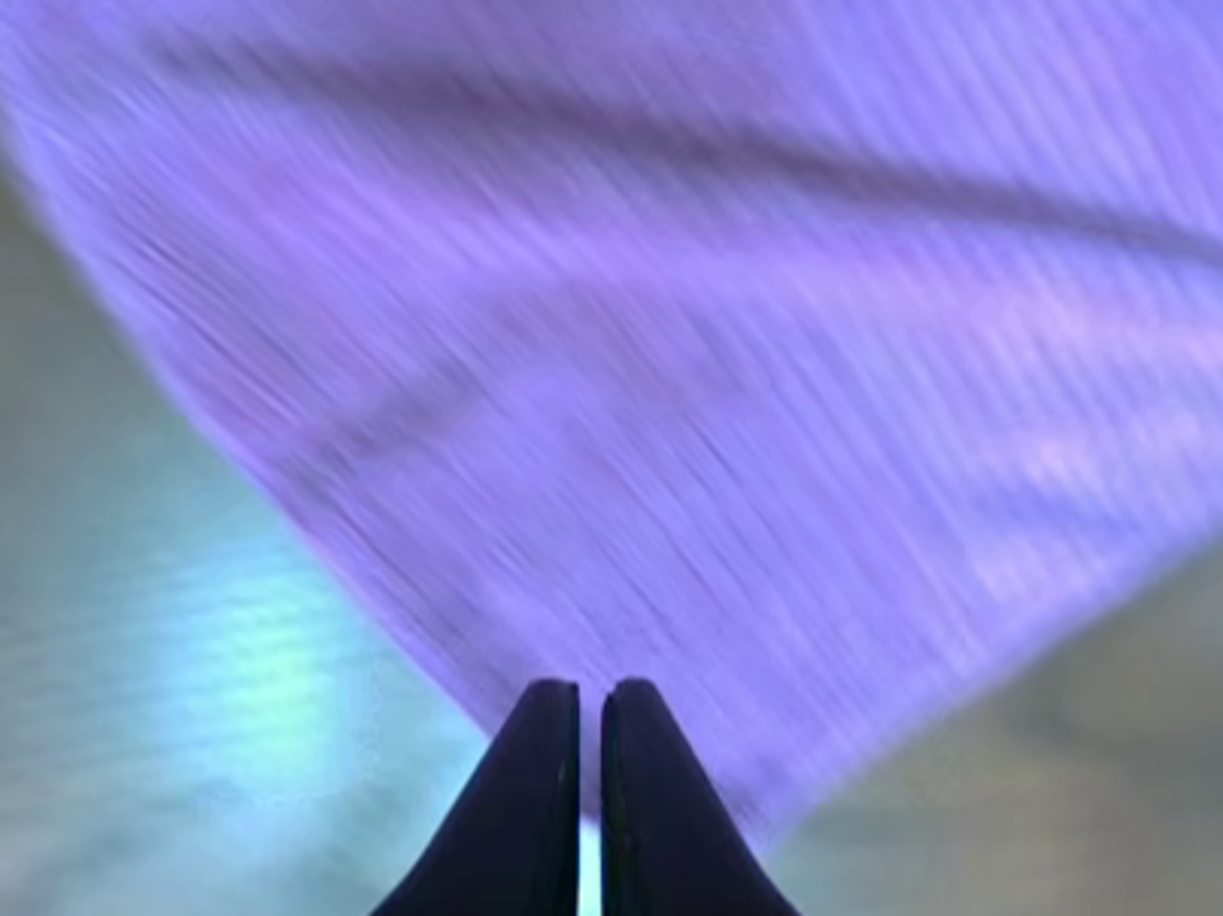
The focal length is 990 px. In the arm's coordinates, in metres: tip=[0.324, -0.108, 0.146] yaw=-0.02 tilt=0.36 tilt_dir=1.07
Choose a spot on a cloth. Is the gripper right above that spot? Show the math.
Cloth: pixel (729, 213)
Where the gripper would land: (472, 430)
Gap right in the picture: about 0.064 m
Gap up in the picture: about 0.054 m
Picture right, in the arm's axes = (cos(yaw), sin(yaw)) = (cos(-0.02), sin(-0.02)) = (1.000, -0.020)
Picture up, in the arm's axes = (-sin(yaw), cos(yaw)) = (0.020, 1.000)
Move = gap right * picture right + gap up * picture up = 0.064 * (1.000, -0.020) + 0.054 * (0.020, 1.000) = (0.065, 0.053) m
New position = tip + move = (0.324, -0.108) + (0.065, 0.053) = (0.389, -0.055) m
Length of the move = sqrt(0.065^2 + 0.053^2) = 0.084 m
Lined up (within 0.02 m)? 0.084 >= 0.02, so no
